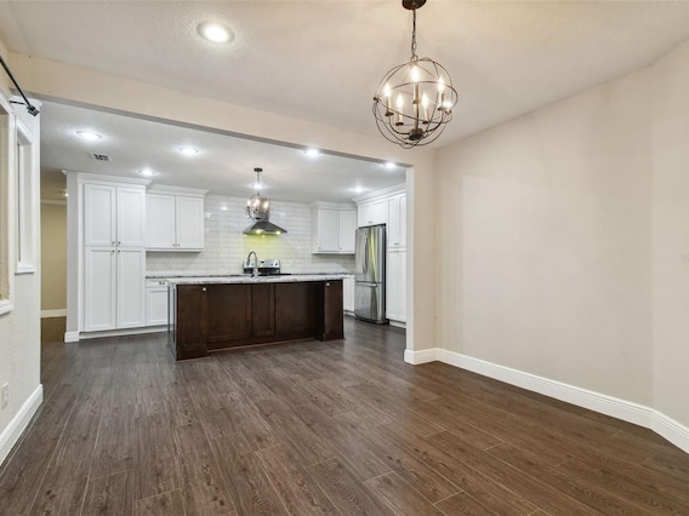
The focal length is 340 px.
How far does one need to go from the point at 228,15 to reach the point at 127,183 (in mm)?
4319

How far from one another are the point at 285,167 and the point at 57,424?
11.9 ft

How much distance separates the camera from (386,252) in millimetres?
6295

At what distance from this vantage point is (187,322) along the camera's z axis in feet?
13.3

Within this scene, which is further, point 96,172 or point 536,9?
point 96,172

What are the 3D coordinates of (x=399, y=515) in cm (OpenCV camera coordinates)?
(25, 117, 156)

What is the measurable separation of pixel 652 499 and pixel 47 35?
13.6 ft

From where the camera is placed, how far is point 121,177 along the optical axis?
5.16 m

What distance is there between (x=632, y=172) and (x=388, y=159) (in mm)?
2062

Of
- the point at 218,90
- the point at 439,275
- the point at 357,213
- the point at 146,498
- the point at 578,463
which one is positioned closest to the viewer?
the point at 146,498

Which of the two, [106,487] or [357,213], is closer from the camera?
[106,487]

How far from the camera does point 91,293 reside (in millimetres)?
4966

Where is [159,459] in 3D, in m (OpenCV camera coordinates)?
(-1.08, 1.18, 1.98)

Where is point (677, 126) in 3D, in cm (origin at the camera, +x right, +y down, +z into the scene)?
(213, -84, 225)

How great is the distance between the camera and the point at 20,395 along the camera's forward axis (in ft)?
7.37

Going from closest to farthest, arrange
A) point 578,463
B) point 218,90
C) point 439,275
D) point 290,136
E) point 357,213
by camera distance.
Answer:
point 578,463 < point 218,90 < point 290,136 < point 439,275 < point 357,213

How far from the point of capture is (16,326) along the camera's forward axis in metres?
2.18

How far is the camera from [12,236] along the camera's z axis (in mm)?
2081

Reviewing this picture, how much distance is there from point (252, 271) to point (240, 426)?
468 centimetres

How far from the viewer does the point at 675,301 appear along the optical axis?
2.27 meters

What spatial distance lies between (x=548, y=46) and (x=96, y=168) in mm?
5427

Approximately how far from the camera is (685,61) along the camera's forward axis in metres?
2.17
